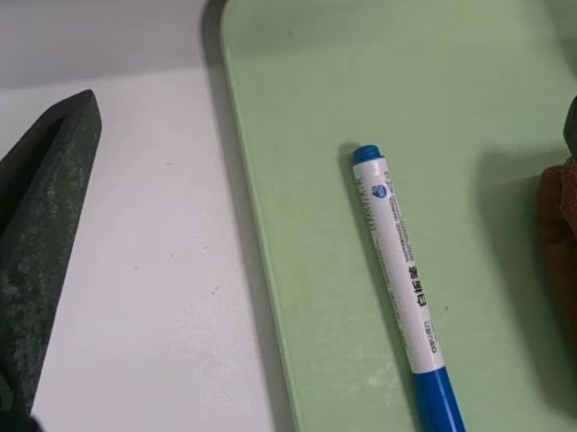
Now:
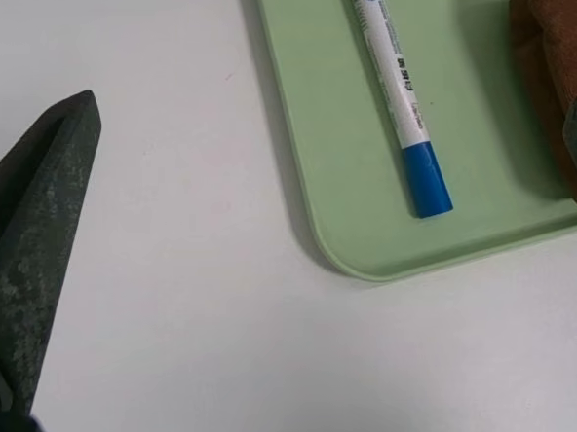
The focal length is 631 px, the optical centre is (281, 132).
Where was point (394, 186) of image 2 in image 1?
[402, 416]
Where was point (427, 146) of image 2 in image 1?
[441, 374]
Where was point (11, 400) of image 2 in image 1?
on the gripper
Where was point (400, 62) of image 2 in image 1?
[411, 272]
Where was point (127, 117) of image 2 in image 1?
[94, 345]
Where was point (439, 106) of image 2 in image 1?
[455, 311]
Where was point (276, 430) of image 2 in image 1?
out of view
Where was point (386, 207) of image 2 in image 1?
out of view
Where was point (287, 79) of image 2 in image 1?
[281, 289]
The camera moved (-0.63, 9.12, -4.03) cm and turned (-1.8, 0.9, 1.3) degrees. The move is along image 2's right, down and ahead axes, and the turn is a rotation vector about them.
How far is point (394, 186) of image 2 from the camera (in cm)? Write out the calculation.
In image 1: (402, 416)
Lens distortion: small
Corrected for the turn = (402, 416) rotated by (1.8, -0.9, -1.3) degrees = (396, 389)
Disparity in y = 389 - 186 = 203 px
Pixels from centre = 389 - 132 = 257 px
Depth = (focal length * move down - pixels from centre * move ahead) / disparity = (631 * 9.12 - 257 * (-4.03)) / 203 = (5754.72 - (-1035.71)) / 203 = 6790.43 / 203 = 33.5 cm
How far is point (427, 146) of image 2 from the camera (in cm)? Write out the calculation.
In image 1: (441, 374)
Lens distortion: small
Corrected for the turn = (441, 374) rotated by (1.8, -0.9, -1.3) degrees = (434, 347)
Disparity in y = 347 - 146 = 201 px
Pixels from centre = 347 - 132 = 215 px
Depth = (focal length * move down - pixels from centre * move ahead) / disparity = (631 * 9.12 - 215 * (-4.03)) / 201 = (5754.72 - (-866.45)) / 201 = 6621.17 / 201 = 32.9 cm
